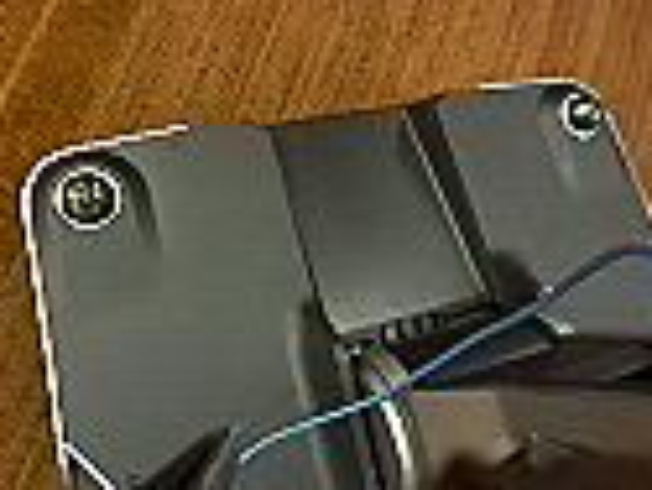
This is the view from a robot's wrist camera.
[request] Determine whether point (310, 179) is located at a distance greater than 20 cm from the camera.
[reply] Yep.
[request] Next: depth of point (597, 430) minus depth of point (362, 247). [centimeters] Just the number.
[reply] -29.0
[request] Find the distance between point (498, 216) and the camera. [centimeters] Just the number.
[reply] 51.6
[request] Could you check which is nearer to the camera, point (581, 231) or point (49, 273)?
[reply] point (49, 273)
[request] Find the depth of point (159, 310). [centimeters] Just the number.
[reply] 38.8
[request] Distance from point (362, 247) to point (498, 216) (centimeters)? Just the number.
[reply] 15.5
